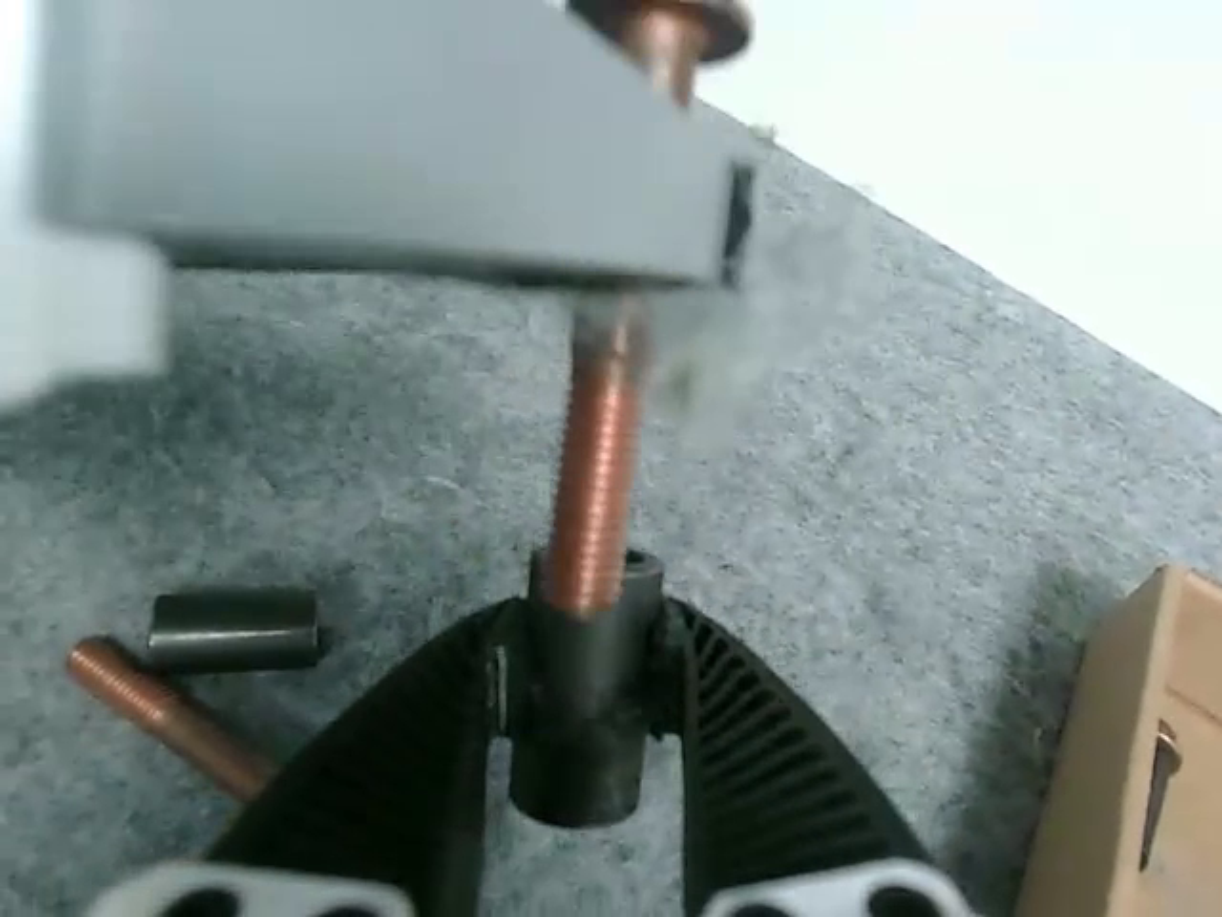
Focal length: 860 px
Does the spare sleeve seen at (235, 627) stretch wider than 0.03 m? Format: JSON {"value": false}
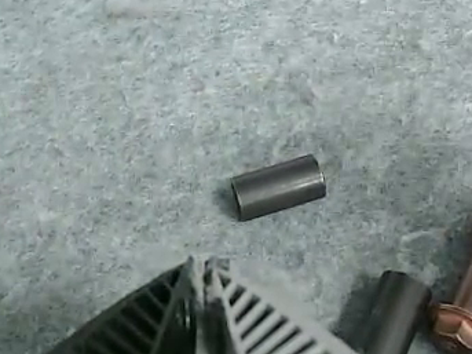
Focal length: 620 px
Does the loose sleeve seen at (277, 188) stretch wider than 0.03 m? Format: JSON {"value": false}
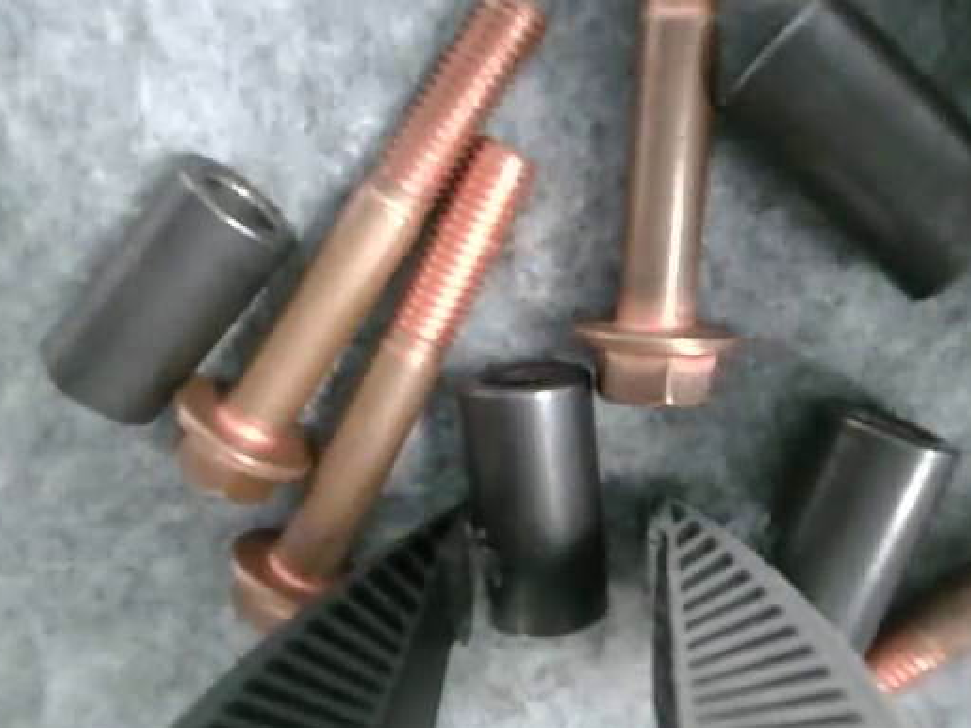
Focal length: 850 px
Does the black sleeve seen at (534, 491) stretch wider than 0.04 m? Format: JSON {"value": false}
